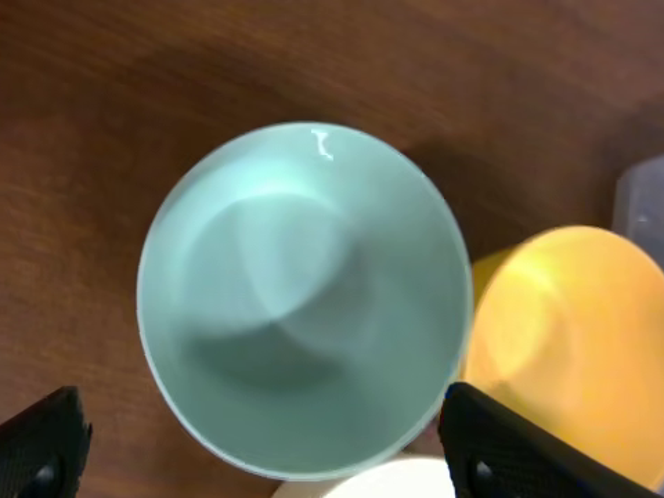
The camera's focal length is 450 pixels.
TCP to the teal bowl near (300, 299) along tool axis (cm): 10
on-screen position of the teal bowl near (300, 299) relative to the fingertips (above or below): above
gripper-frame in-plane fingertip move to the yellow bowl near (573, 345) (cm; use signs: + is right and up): 16, -7
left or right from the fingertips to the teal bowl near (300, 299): right
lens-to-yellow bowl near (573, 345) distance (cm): 23
